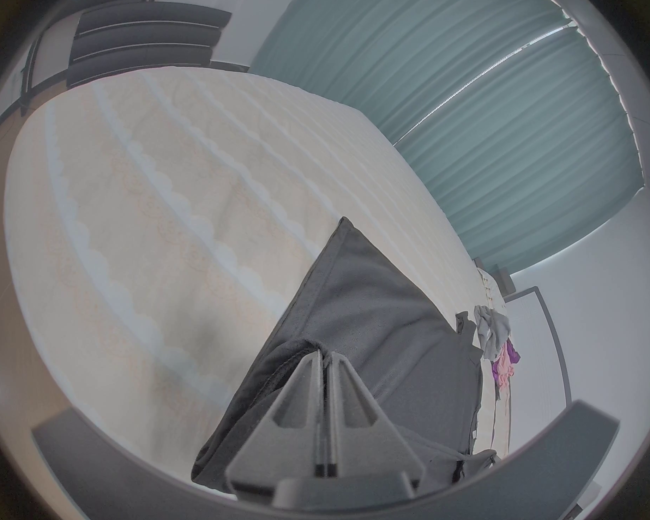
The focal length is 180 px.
Estimate the distance that separates pixel x=233, y=373 and pixel x=402, y=124.
A. 1722 mm
B. 225 mm
C. 443 mm
D. 874 mm
=> A.
Estimate the distance that separates pixel x=375, y=224 and pixel x=432, y=263.
A. 121 mm
B. 232 mm
=> B.
Estimate the distance that separates pixel x=405, y=307 and pixel x=305, y=253.
A. 167 mm
B. 99 mm
=> A.
